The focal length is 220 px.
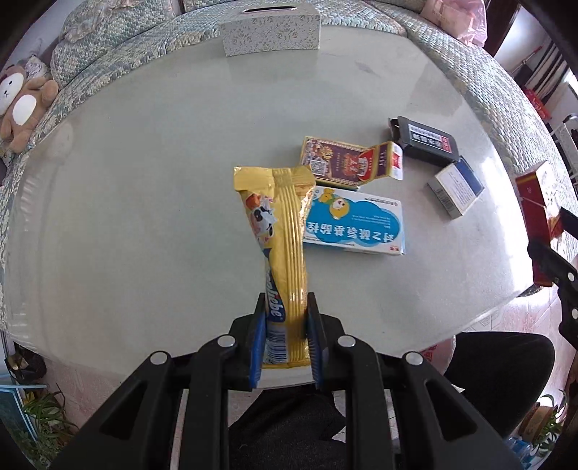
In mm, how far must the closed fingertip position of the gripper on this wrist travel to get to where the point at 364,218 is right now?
128

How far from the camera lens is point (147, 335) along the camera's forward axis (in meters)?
0.216

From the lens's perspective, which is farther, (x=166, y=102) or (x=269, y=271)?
(x=166, y=102)

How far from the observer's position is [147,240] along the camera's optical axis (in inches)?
9.44

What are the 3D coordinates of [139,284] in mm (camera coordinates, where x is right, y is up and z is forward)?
(-182, -51, 228)

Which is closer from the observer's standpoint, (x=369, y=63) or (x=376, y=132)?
(x=376, y=132)

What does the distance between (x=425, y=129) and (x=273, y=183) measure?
0.874ft

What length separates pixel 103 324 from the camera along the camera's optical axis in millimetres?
218

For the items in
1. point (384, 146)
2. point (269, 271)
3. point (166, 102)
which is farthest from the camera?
point (166, 102)

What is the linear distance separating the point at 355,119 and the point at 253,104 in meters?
0.149

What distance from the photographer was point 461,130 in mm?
266

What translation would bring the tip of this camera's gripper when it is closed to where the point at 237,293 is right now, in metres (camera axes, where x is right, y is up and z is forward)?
(-0.051, -0.017, 0.093)

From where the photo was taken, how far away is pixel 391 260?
22.5 cm

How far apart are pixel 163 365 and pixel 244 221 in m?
0.191

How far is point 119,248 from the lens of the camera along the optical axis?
0.239 meters

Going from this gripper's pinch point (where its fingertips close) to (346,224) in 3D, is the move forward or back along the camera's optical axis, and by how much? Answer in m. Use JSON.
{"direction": "forward", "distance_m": 0.082}

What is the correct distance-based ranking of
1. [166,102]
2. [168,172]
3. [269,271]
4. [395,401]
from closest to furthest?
[395,401]
[269,271]
[168,172]
[166,102]

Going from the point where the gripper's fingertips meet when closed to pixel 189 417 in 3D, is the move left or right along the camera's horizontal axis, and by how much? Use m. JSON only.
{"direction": "left", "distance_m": 0.025}

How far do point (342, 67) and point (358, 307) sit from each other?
39.1 centimetres

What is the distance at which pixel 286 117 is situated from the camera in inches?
10.63

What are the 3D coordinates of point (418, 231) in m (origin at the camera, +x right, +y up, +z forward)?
(0.157, 0.014, 0.231)

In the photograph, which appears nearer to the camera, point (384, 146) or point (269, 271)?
point (269, 271)

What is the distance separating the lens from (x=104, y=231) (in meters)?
0.246

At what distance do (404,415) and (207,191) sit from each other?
0.269m

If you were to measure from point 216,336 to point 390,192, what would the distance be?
25.8cm

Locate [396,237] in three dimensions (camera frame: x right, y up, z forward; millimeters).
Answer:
(111, 6, 206)

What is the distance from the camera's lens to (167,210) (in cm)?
24.7
